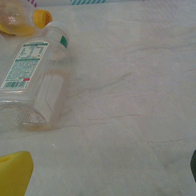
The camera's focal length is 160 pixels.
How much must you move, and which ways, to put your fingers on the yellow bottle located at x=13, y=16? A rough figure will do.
Left by 173 millimeters / up by 79 millimeters / forward by 248 millimeters
